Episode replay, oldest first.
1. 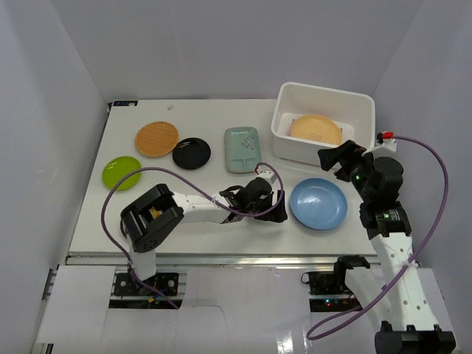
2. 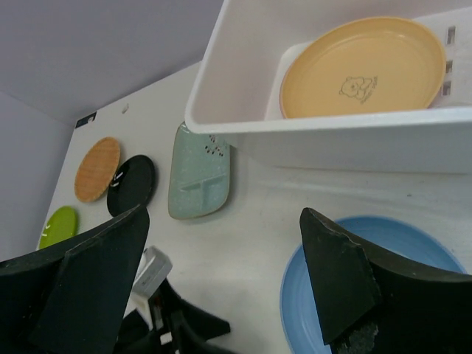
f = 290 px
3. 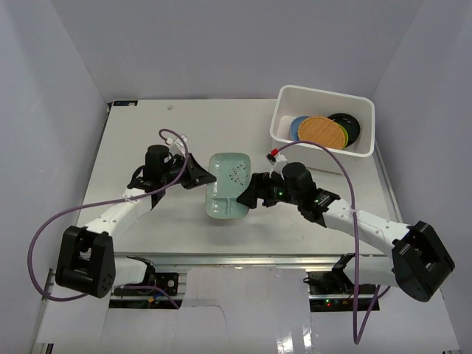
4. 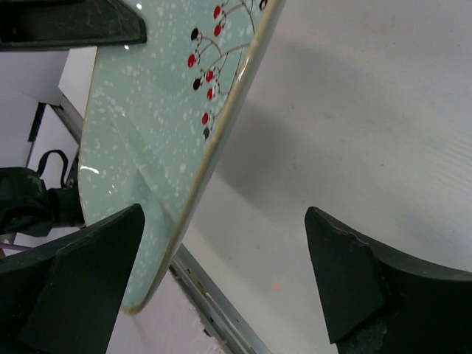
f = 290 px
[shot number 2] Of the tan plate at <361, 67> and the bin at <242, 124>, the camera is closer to the bin.
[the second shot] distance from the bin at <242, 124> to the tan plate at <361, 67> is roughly 8.5 in
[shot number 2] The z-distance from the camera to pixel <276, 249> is 16.2 in.
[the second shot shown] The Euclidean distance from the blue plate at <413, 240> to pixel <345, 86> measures 8.5 in.
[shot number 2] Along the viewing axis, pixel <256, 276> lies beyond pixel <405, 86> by 2.4 in.
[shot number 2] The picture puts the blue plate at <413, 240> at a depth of 12.5 in.
